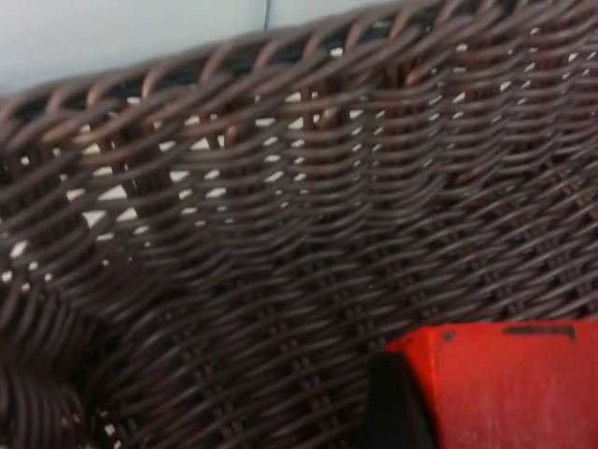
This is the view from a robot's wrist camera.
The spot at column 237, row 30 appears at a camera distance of twenty-three centimetres.
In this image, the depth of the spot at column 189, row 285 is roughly sixteen centimetres.
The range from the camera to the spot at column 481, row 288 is seventeen centimetres.
